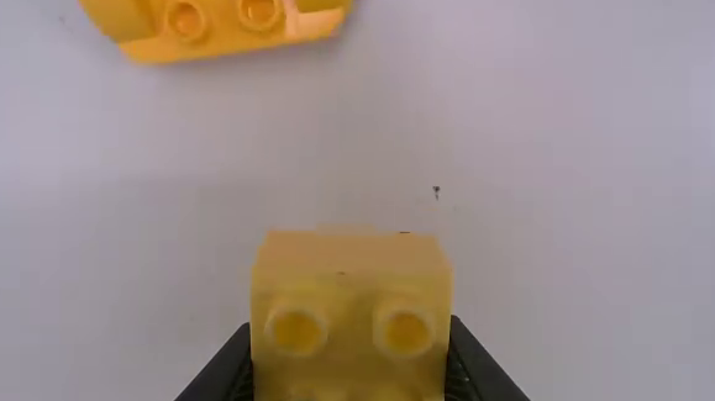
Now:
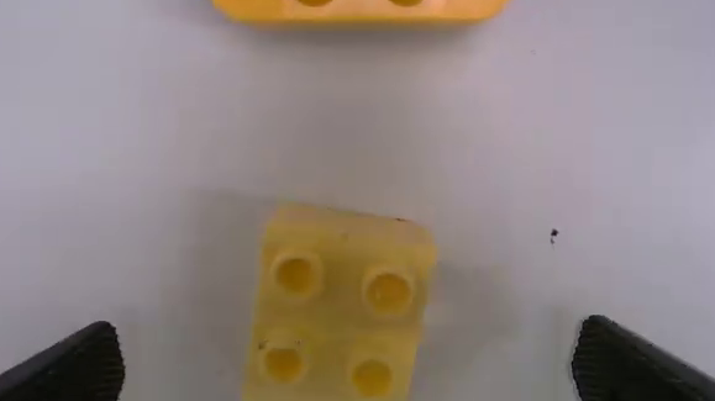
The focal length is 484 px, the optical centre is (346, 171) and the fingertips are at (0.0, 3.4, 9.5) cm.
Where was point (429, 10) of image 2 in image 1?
[283, 35]
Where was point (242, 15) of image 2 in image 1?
[148, 60]
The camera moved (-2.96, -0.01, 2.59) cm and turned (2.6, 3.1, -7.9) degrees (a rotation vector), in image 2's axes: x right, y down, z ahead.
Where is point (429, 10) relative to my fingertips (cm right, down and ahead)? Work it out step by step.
In image 1: (283, 35)
Lens distortion: small
Without the rotation = (283, 35) rotated by (-2.6, -3.1, 7.9) degrees = (275, 48)
Disparity in x = 275 - 429 = -154 px
Pixels from centre = 275 - 346 = -71 px
Depth = (focal length × move right - pixels from centre × move ahead) / disparity = (484 × (-2.96) - (-71) × 2.59) / (-154) = (-1432.64 - (-183.89)) / (-154) = -1248.75 / (-154) = 8.1 cm
Right of the camera = (x - centre x) × depth / focal length = (429 - 346) × 8.1 / 484 = 1.4 cm
Down from the camera = (y - centre y) × depth / focal length = (10 - 171) × 8.1 / 484 = -2.7 cm
Offset = (right, down, depth) - fingertips = (1.4, -2.7, 8.1) - (0.0, 3.4, 9.5) = (1.4, -6.1, -1.4) cm
Between the fingers? no
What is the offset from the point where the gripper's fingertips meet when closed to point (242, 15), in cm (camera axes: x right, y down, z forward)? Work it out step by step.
In image 1: (148, 60)
Lens distortion: small
Without the rotation = (148, 60) rotated by (-2.6, -3.1, 7.9) degrees = (135, 52)
Disparity in x = 135 - 242 = -107 px
Pixels from centre = 135 - 346 = -211 px
Depth = (focal length × move right - pixels from centre × move ahead) / disparity = (484 × (-2.96) - (-211) × 2.59) / (-107) = (-1432.64 - (-546.49)) / (-107) = -886.15 / (-107) = 8.3 cm
Right of the camera = (x - centre x) × depth / focal length = (242 - 346) × 8.3 / 484 = -1.8 cm
Down from the camera = (y - centre y) × depth / focal length = (15 - 171) × 8.3 / 484 = -2.7 cm
Offset = (right, down, depth) - fingertips = (-1.8, -2.7, 8.3) - (0.0, 3.4, 9.5) = (-1.8, -6.1, -1.2) cm
Between the fingers? no
